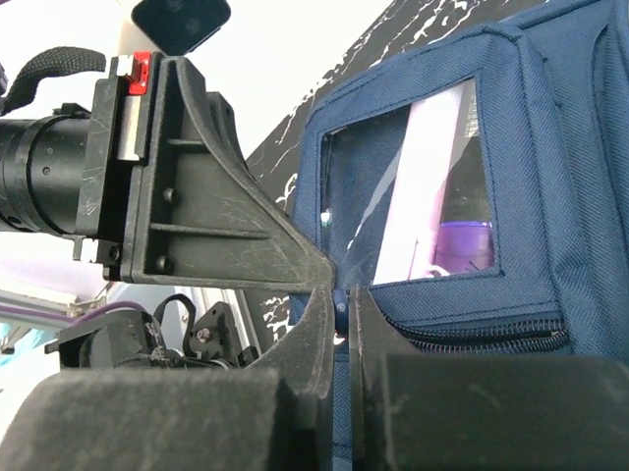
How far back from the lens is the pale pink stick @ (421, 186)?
18.1 centimeters.

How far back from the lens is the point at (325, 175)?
21.6 centimeters.

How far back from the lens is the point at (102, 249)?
17.2 centimeters.

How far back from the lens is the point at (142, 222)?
17.5 centimeters.

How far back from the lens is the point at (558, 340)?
12.5 centimeters.

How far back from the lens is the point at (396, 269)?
17.5 centimeters.

